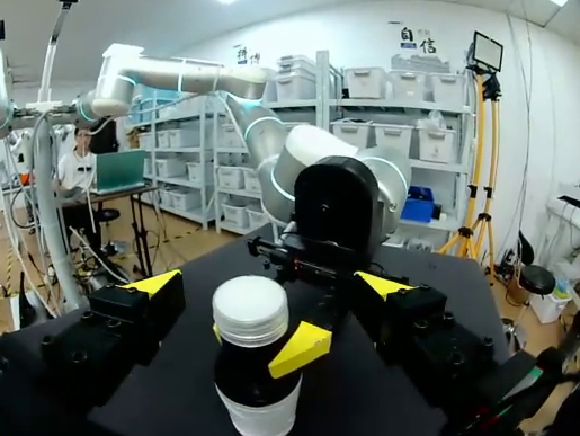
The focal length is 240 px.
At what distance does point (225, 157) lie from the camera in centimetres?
253.6

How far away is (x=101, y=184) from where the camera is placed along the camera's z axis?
1081 mm

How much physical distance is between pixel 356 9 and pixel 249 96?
221.7cm

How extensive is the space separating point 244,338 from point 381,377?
259mm

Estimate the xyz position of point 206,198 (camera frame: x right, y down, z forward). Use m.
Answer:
(-0.926, -0.205, 2.522)

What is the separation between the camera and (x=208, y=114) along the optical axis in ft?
7.660

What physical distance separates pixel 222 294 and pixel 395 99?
180.7 cm

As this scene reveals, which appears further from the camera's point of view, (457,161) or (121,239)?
(121,239)

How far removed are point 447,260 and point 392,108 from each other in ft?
4.820

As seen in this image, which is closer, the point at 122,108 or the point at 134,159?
the point at 122,108

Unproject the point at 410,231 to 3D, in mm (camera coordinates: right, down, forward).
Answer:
(1061, 139, 1898)

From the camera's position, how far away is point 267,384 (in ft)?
0.398

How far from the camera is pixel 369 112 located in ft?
6.016

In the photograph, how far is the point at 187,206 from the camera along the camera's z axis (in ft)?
9.047

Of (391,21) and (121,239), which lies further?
(121,239)

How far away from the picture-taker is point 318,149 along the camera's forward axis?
1.117 ft

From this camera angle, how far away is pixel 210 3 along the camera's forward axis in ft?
5.612

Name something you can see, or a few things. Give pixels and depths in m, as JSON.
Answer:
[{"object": "cap", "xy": [249, 310], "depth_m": 0.111}]
